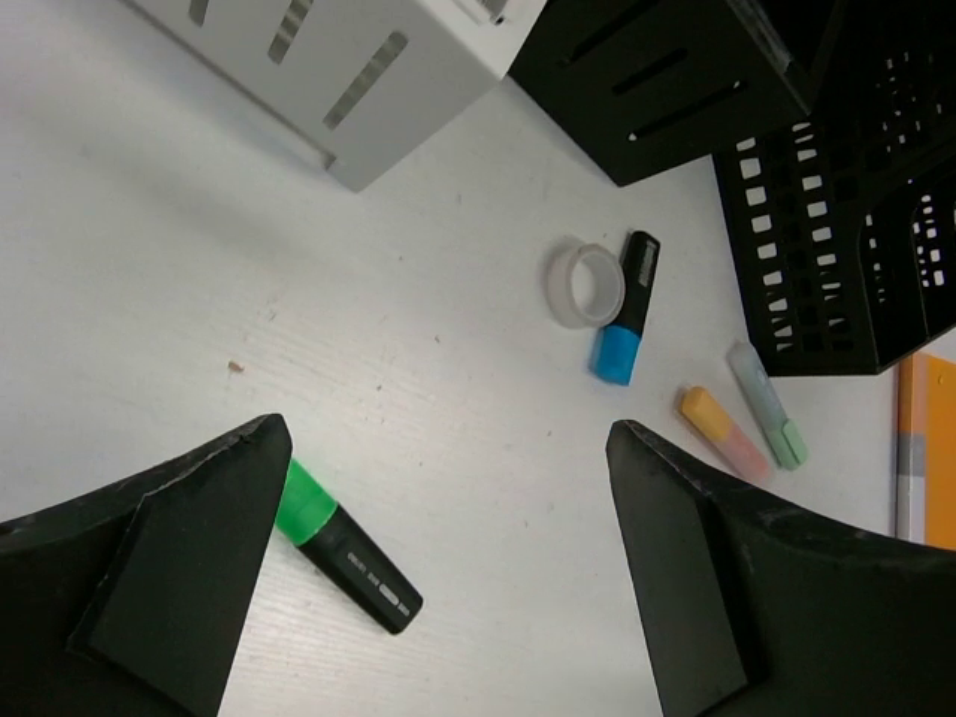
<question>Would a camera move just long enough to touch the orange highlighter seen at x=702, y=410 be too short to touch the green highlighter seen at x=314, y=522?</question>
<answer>no</answer>
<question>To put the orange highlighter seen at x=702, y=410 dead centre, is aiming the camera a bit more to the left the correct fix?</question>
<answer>no</answer>
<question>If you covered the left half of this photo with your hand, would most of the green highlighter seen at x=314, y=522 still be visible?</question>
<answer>no</answer>
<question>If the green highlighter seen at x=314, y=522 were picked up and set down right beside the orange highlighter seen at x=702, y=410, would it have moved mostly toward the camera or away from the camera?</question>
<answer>away from the camera</answer>
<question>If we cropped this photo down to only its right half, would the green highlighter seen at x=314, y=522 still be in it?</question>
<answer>no</answer>
